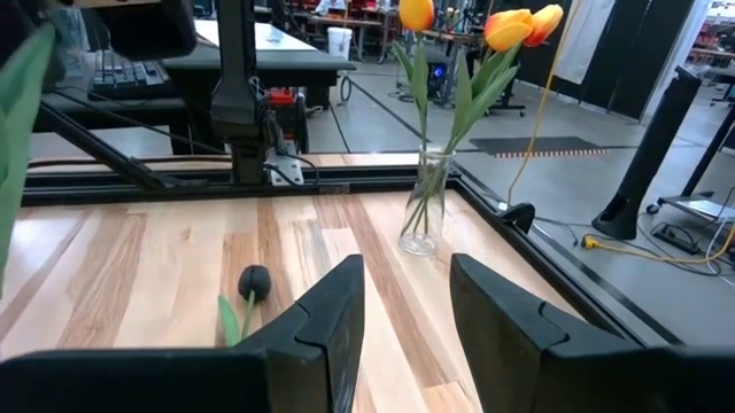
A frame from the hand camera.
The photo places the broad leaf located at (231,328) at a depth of 362 mm.
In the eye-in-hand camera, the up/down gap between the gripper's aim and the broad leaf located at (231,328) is 182 mm down.
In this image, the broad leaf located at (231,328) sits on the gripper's left.
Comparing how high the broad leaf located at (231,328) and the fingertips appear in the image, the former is lower.
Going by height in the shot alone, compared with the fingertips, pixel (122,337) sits lower.
